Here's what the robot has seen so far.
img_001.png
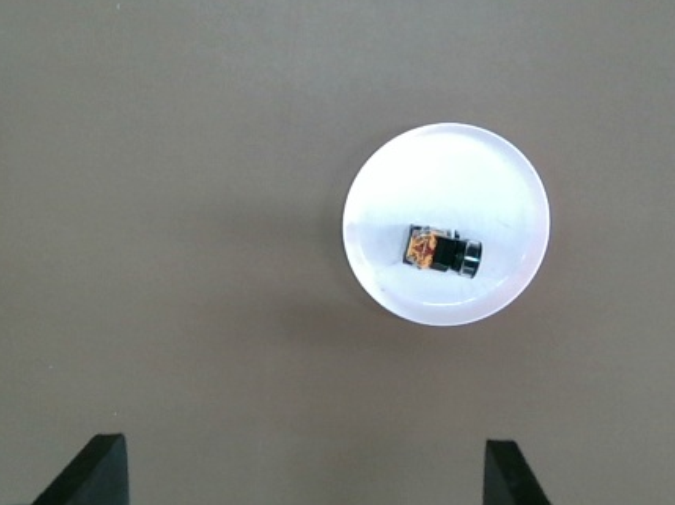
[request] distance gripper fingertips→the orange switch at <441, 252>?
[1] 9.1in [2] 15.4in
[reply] [2] 15.4in
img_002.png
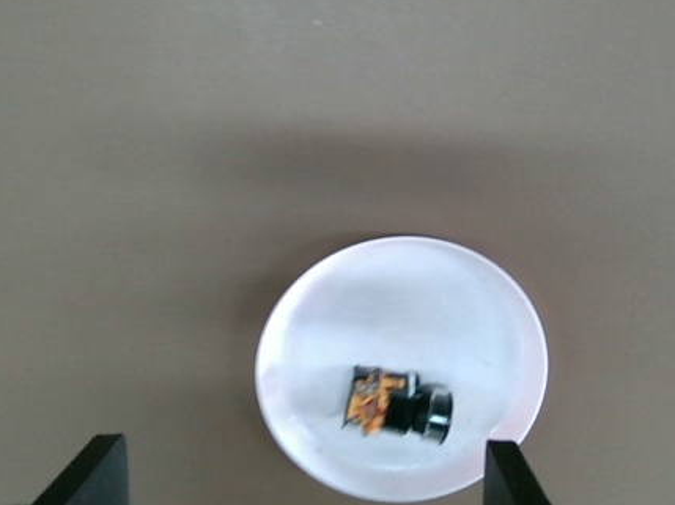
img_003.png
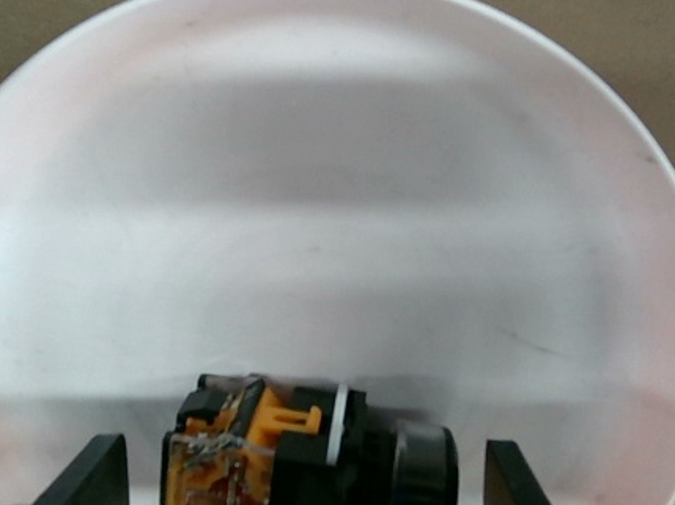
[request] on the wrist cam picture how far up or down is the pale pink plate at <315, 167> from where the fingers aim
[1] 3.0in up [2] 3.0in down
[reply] [1] 3.0in up
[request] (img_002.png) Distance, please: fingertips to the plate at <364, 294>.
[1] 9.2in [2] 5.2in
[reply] [1] 9.2in
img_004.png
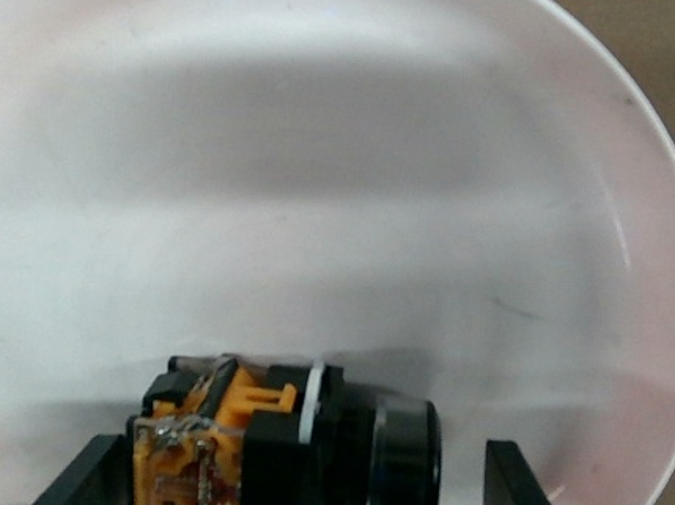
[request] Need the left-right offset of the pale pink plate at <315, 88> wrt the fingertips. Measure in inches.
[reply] 0.1in to the right
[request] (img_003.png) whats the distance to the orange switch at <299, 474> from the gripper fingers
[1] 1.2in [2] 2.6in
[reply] [1] 1.2in
